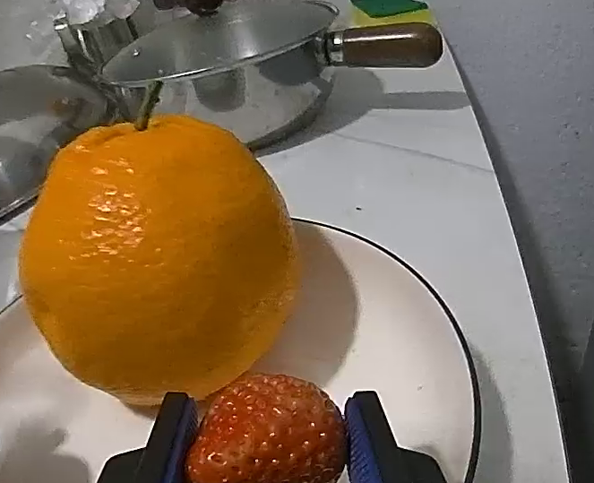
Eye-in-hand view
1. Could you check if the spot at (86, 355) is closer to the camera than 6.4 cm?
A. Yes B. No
B
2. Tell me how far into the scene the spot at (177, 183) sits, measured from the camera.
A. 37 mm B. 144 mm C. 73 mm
B
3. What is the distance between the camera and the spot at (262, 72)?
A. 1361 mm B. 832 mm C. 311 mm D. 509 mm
C
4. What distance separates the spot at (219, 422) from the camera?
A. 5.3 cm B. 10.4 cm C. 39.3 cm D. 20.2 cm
B
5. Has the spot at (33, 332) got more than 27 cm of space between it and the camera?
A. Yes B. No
B
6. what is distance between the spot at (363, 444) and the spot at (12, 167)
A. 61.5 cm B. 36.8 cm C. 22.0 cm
B
